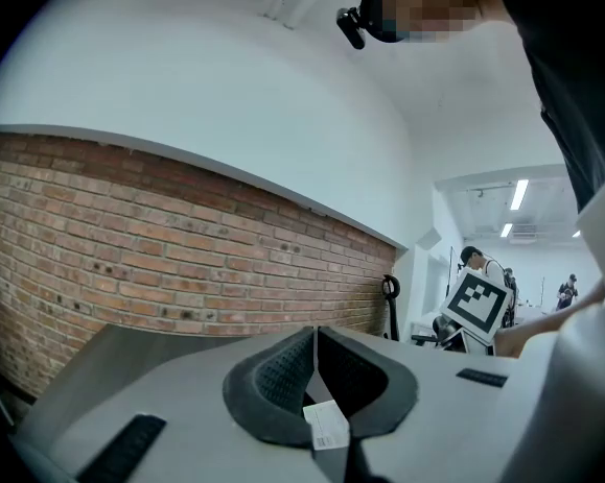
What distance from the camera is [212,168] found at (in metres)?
0.528

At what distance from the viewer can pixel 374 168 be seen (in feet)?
3.087

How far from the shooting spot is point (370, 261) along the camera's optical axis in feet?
3.585

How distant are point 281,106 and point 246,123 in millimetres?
217

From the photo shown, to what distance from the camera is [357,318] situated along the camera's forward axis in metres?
1.005

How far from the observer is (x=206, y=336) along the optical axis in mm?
534

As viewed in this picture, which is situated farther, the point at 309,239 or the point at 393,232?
the point at 393,232

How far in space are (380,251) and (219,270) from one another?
112.2cm

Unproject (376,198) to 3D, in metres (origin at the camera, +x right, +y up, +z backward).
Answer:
(0.469, 0.279, -0.926)

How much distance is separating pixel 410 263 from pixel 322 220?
0.867 meters

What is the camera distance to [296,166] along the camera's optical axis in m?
0.637

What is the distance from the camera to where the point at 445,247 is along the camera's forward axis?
178.5 cm

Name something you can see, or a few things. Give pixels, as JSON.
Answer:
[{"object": "small white printed label", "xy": [326, 424]}]

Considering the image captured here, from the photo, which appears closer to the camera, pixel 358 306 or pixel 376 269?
pixel 358 306

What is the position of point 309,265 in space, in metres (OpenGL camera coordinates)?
(0.037, -0.126, -0.813)

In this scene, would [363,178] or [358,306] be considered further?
[358,306]

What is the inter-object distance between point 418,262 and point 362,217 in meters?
0.801

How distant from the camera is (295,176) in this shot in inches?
24.92
